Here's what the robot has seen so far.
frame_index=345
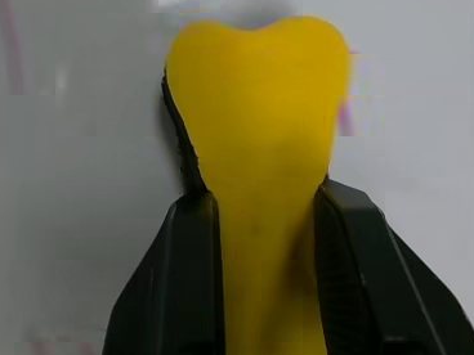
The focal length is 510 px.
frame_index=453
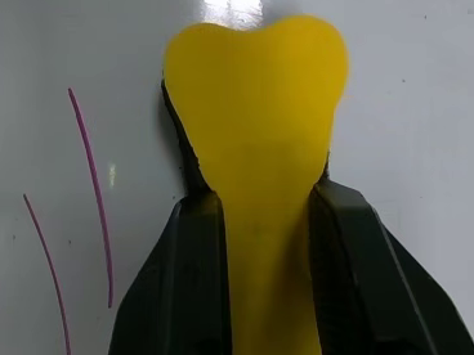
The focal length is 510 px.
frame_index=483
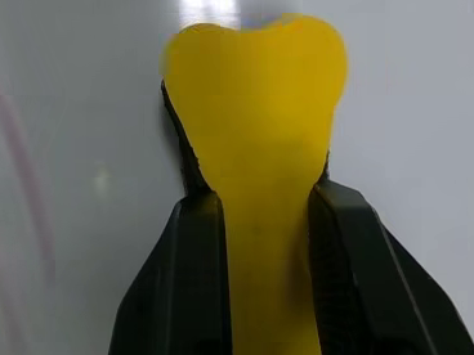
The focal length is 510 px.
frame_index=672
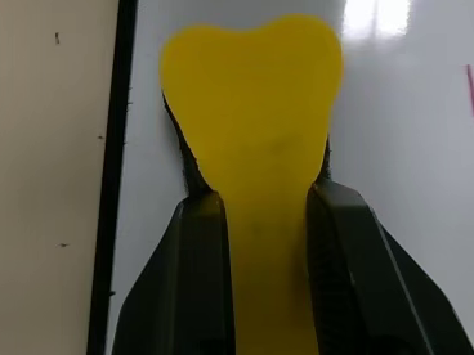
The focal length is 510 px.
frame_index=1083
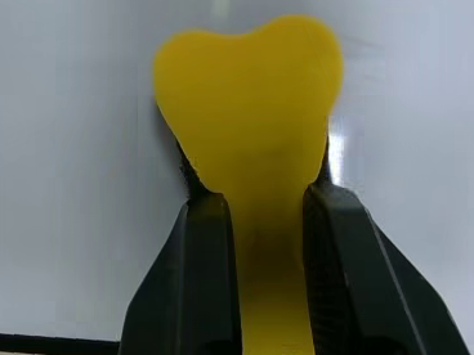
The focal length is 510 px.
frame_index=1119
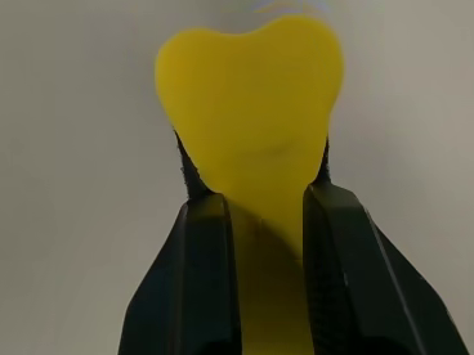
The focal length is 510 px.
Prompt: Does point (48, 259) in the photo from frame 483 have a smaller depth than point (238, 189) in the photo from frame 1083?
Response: Nope.

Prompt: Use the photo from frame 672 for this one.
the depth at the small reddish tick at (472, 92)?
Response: 11.5 cm.

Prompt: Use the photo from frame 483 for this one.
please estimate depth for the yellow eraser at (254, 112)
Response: 9.2 cm.

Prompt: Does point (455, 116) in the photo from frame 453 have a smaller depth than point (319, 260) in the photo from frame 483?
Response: Nope.

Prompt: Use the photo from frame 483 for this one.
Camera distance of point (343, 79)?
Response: 9.7 cm.

